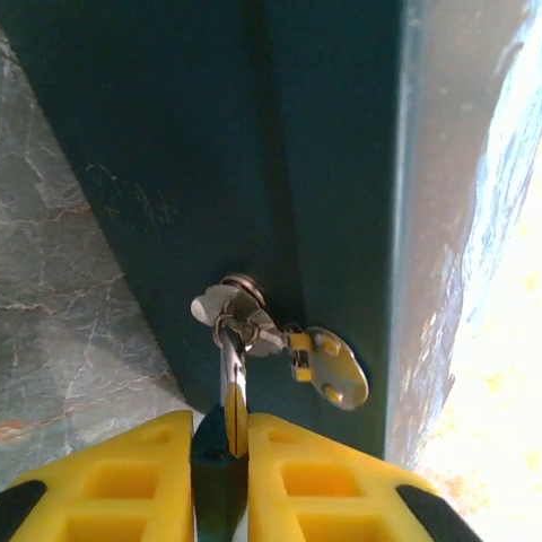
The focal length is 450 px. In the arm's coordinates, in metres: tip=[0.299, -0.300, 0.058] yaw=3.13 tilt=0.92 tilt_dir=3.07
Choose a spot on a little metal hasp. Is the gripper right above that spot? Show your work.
Little metal hasp: pixel (237, 305)
Where the gripper would land: (83, 354)
Error right in the image ~ 0.009 m
Error up in the image ~ 0.028 m
Image right, in the arm's axes = (cos(yaw), sin(yaw)) = (cos(3.13), sin(3.13)) = (-1.000, 0.012)
Image up, in the arm's axes = (-sin(yaw), cos(yaw)) = (-0.012, -1.000)
Move = error right * image right + error up * image up = 0.009 * (-1.000, 0.012) + 0.028 * (-0.012, -1.000) = (-0.009, -0.028) m
Target = tip + move = (0.299, -0.300) + (-0.009, -0.028) = (0.290, -0.328) m
Length of the move = sqrt((-0.009)**2 + (-0.028)**2) = 0.029 m
Lined up (within 0.02 m)? 0.029 >= 0.02, so no
